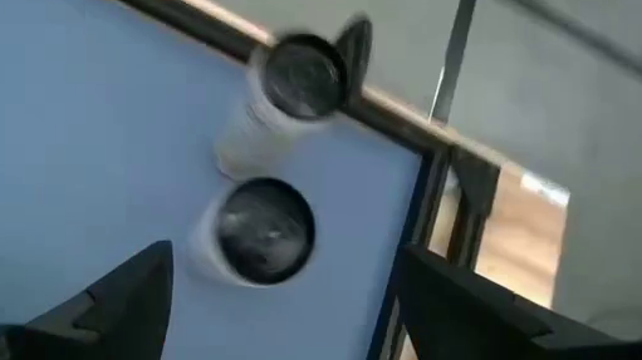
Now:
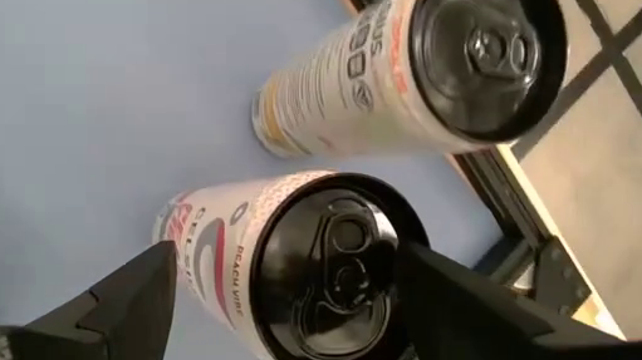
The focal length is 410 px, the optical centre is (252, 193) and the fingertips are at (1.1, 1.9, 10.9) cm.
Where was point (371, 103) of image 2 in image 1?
[266, 125]
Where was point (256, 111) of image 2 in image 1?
[216, 157]
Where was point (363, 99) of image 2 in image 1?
[262, 125]
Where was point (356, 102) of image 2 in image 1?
[260, 128]
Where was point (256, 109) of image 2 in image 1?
[216, 157]
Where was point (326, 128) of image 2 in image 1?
[253, 150]
